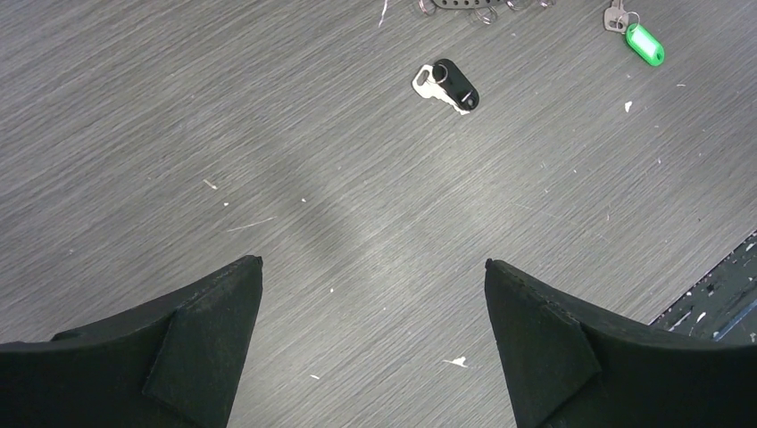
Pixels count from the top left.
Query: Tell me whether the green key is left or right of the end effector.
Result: Aligning the TCP with the green key requires a shift to the right.
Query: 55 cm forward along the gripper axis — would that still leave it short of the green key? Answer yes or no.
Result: No.
